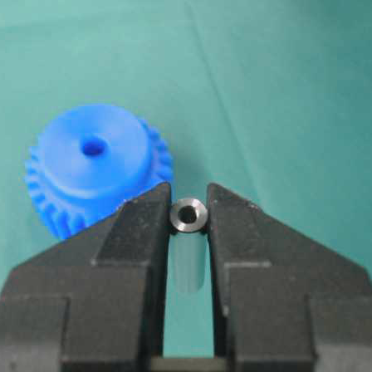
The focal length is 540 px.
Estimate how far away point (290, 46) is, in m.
0.39
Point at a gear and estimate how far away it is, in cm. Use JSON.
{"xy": [95, 182], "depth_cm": 26.8}
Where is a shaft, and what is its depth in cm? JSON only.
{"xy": [189, 216], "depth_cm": 14.5}
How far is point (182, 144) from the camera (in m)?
0.34
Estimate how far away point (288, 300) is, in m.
0.08
